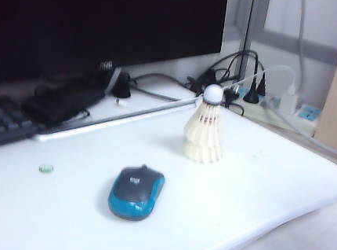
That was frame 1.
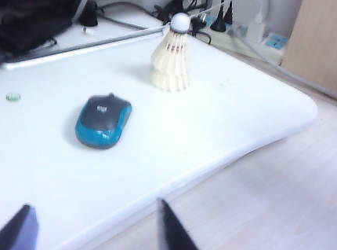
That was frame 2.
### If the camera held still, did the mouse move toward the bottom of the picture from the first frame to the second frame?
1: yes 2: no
2: no

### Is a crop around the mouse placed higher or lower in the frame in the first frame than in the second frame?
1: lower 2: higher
1: lower

